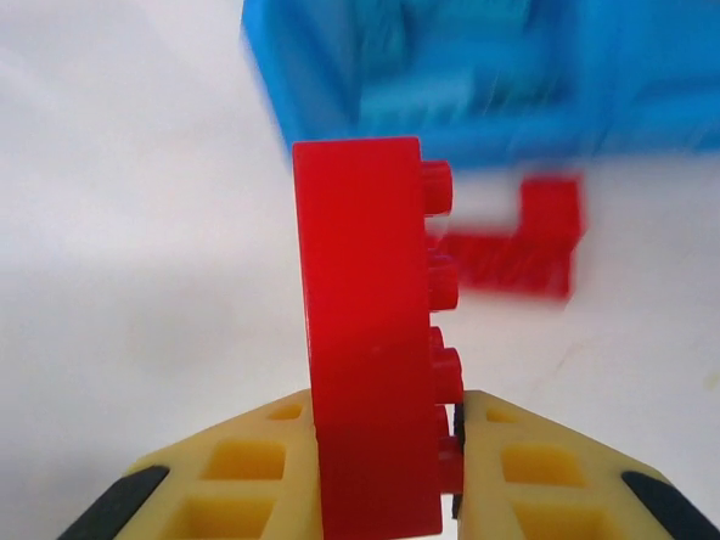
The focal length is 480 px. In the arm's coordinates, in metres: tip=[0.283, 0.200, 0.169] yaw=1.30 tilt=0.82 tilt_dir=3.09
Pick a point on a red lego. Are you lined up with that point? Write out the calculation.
Red lego: at (384, 372)
Where the gripper would land if lowered vertically: (393, 419)
Offset right in the image ≈ 0.004 m
Offset up in the image ≈ 0.007 m
Image right, in the arm's axes = (cos(yaw), sin(yaw)) = (cos(1.30), sin(1.30)) = (0.267, 0.964)
Image up, in the arm's axes = (-sin(yaw), cos(yaw)) = (-0.964, 0.267)
Move = offset right · image right + offset up · image up = 0.004 · (0.267, 0.964) + 0.007 · (-0.964, 0.267) = (-0.006, 0.006) m
Target = tip + move = (0.283, 0.200) + (-0.006, 0.006) = (0.277, 0.206) m
Distance to move = √((-0.006)² + 0.006²) = 0.008 m
Lined up (within 0.02 m)? 0.008 < 0.02, so yes
